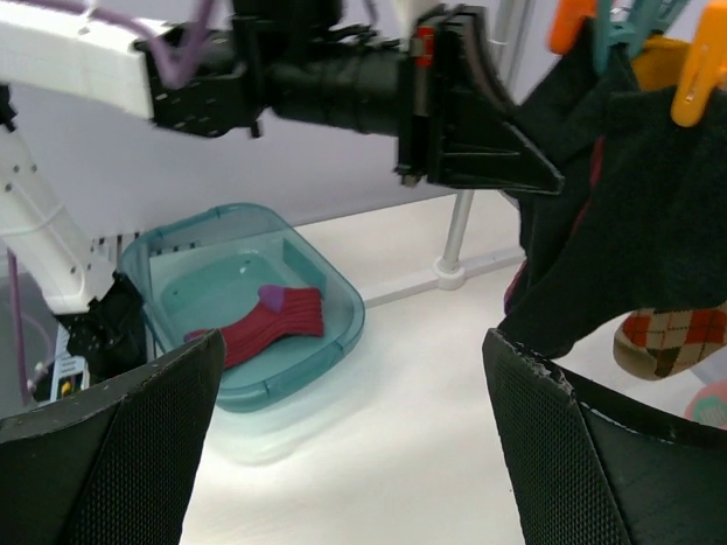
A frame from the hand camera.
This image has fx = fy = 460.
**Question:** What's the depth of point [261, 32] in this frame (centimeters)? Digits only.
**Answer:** 29.3

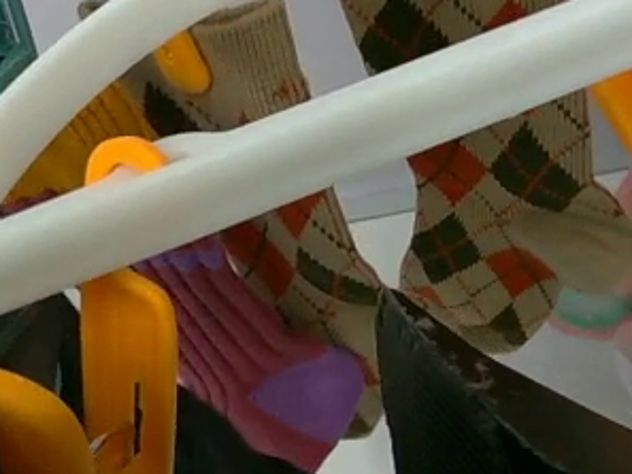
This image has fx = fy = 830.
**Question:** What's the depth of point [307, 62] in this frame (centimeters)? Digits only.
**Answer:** 57.9

